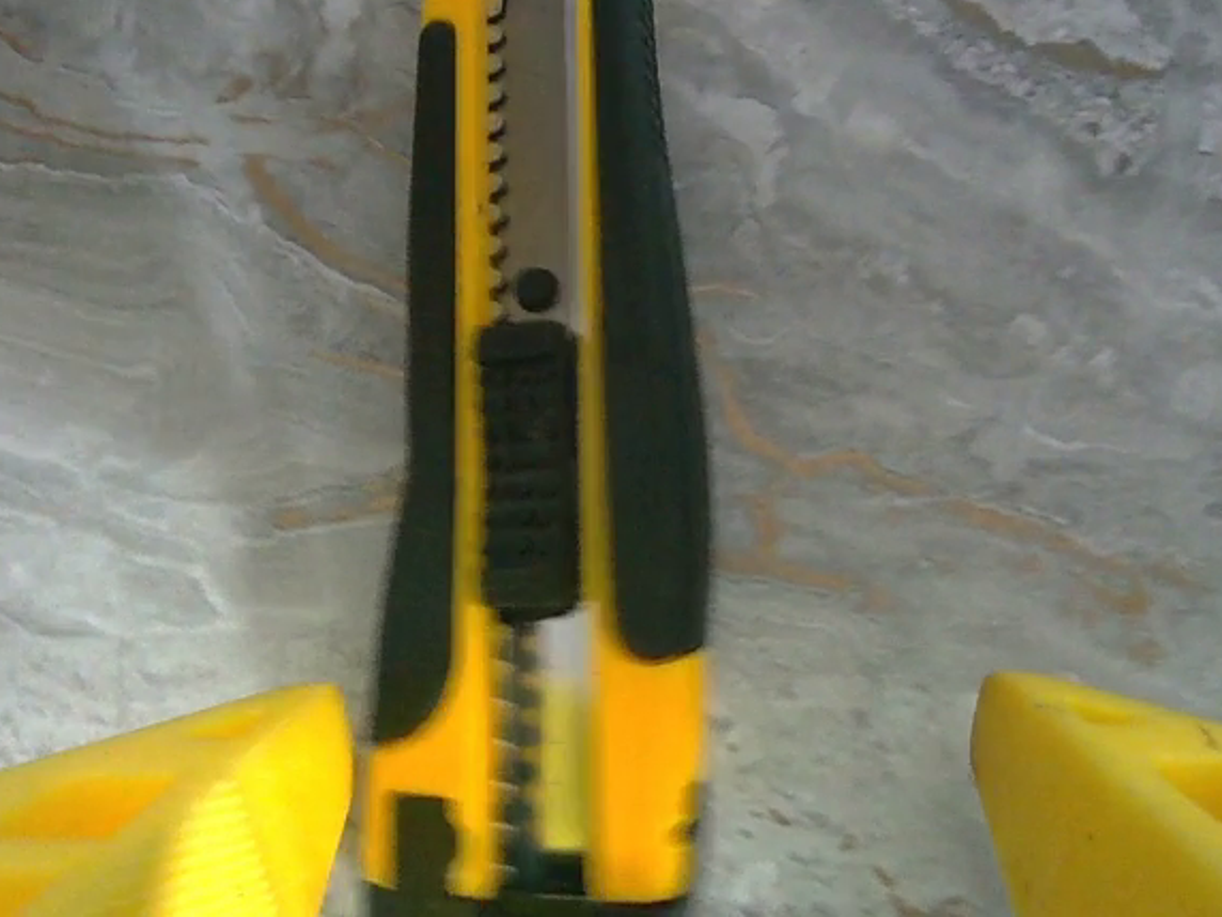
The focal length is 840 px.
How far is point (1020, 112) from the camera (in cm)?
12.4
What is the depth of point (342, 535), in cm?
10.8
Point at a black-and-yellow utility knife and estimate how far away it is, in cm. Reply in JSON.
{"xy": [539, 757], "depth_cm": 8.1}
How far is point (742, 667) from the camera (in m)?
0.11
